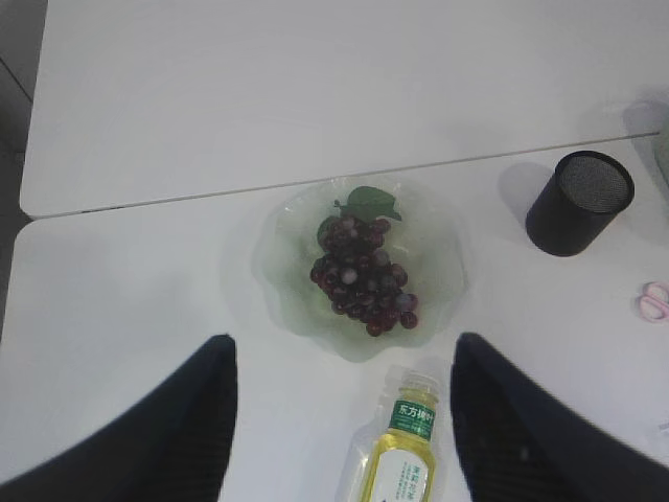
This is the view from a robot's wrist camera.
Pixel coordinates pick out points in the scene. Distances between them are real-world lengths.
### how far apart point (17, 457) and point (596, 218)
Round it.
Approximately 64 centimetres.

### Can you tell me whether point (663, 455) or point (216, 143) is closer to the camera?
Point (663, 455).

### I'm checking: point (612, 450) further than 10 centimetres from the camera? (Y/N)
N.

